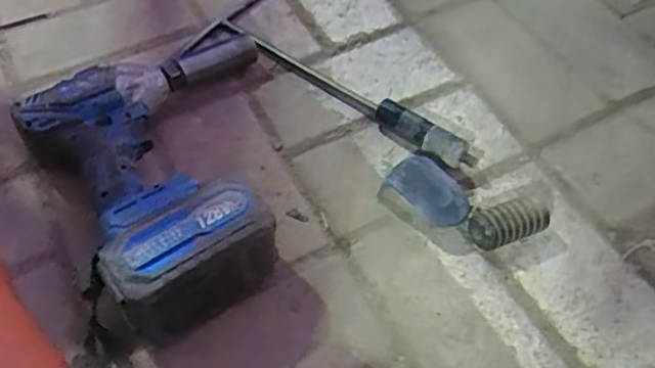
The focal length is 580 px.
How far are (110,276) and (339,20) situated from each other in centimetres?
39.1

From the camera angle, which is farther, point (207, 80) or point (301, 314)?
point (207, 80)

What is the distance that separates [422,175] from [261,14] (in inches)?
11.51

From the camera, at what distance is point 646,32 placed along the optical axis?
0.684m

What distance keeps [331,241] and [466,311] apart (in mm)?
119

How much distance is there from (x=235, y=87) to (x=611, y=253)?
0.361m

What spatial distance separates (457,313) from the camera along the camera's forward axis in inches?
17.10

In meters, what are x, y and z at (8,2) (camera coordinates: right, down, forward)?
(-0.361, -0.206, 0.661)

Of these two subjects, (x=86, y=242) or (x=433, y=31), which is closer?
(x=86, y=242)

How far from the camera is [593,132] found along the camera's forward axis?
54.1cm

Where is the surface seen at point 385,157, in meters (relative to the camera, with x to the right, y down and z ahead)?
(0.052, -0.023, 0.524)

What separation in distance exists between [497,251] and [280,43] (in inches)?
12.03

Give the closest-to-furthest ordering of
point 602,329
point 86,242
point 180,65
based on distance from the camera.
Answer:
point 602,329 < point 86,242 < point 180,65

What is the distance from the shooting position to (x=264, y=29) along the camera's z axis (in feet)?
2.082

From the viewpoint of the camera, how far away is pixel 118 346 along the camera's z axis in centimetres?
41.8

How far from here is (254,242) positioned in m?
0.409

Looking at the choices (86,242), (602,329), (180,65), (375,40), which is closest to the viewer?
(602,329)

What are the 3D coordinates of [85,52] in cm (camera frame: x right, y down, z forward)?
(-25.1, -13.6, 60.5)

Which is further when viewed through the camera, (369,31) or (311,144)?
(369,31)

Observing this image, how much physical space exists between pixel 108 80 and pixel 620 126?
0.463 meters

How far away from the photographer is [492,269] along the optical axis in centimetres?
45.6

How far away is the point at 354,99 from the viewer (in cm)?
55.9

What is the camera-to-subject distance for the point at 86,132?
18.88 inches
